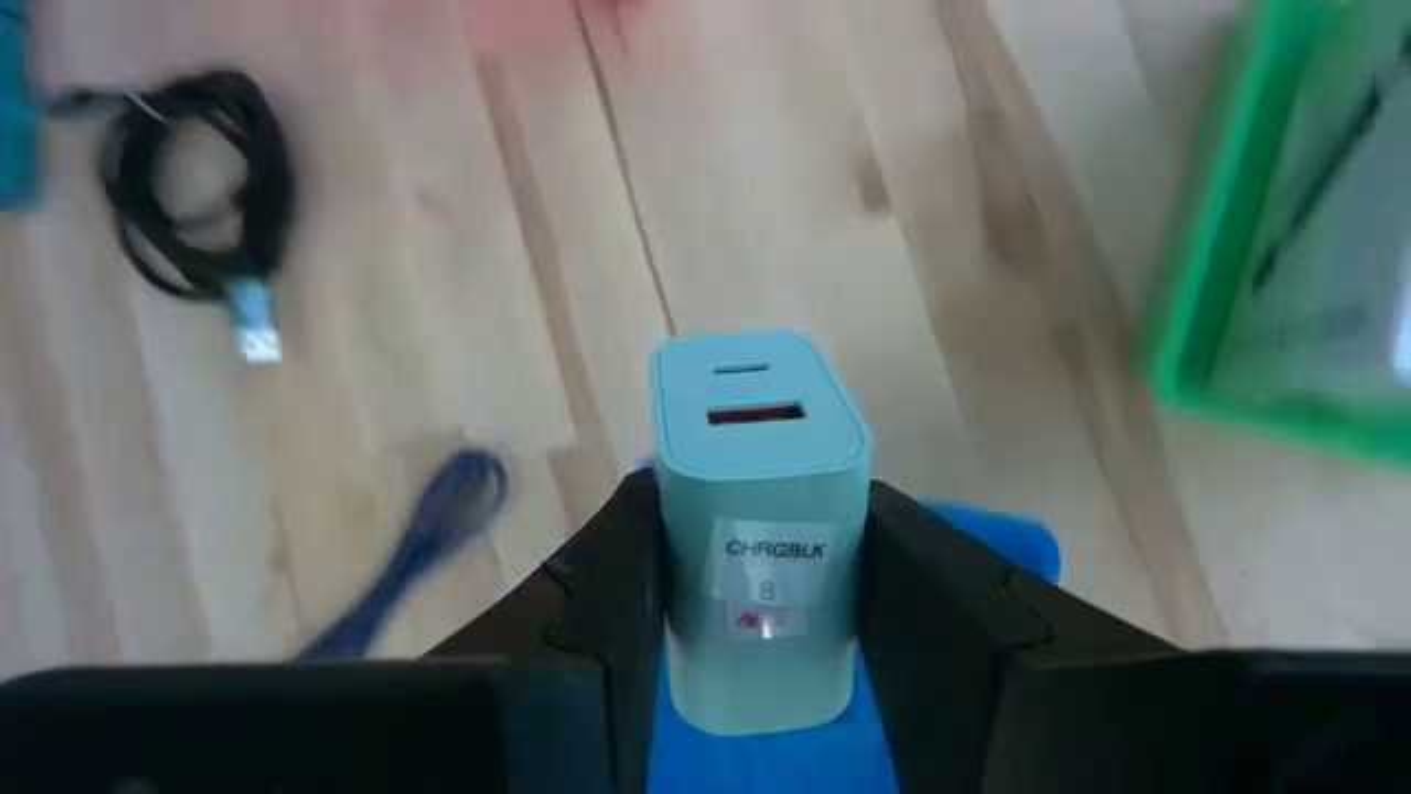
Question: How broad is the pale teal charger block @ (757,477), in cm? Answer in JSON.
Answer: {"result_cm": 2.3}

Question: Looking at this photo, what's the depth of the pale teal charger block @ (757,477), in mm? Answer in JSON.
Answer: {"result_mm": 81}

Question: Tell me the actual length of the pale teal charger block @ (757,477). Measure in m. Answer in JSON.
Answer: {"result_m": 0.057}

